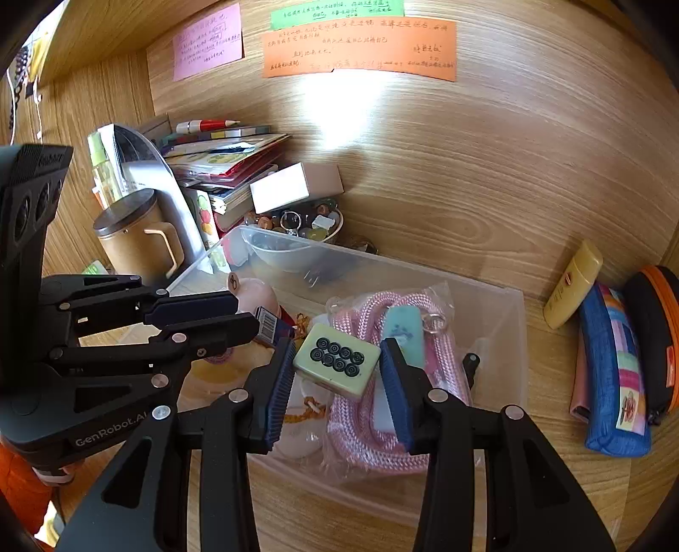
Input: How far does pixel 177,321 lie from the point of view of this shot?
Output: Maybe 12.4 centimeters.
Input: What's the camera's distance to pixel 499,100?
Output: 15.0 centimeters, roughly.
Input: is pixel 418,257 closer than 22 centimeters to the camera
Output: no
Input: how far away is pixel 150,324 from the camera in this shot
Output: It's roughly 11.2 centimeters from the lens.
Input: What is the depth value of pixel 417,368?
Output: 9.1 centimeters from the camera.
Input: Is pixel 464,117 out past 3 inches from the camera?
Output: yes
